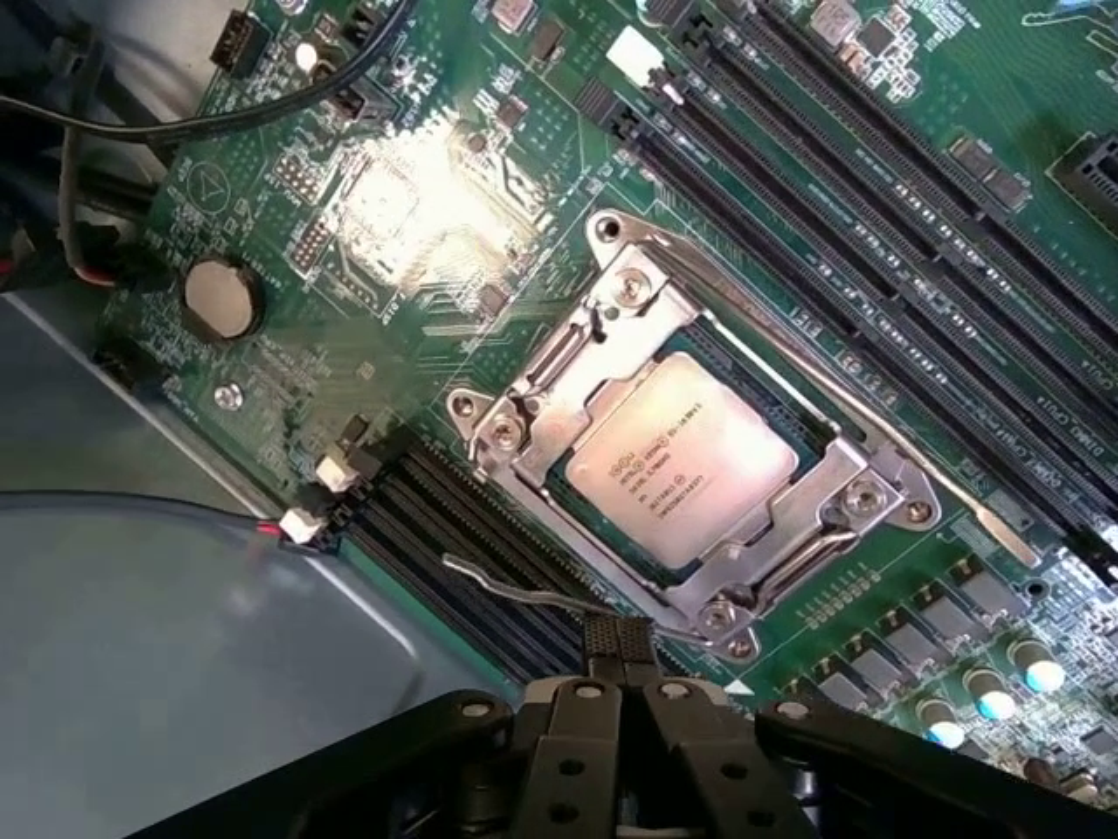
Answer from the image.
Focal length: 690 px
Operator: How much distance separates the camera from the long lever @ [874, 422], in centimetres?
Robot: The long lever @ [874, 422] appears at a camera distance of 14.6 cm.
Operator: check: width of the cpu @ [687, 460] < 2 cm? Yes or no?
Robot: No.
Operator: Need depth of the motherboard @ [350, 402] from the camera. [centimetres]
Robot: In this image, the depth of the motherboard @ [350, 402] is roughly 17.9 cm.
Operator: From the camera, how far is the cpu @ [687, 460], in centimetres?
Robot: Relative to the camera, the cpu @ [687, 460] sits at a depth of 15.3 cm.
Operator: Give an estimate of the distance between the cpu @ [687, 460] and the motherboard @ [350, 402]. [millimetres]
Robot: As the crow flies, the cpu @ [687, 460] to the motherboard @ [350, 402] is 88 mm.
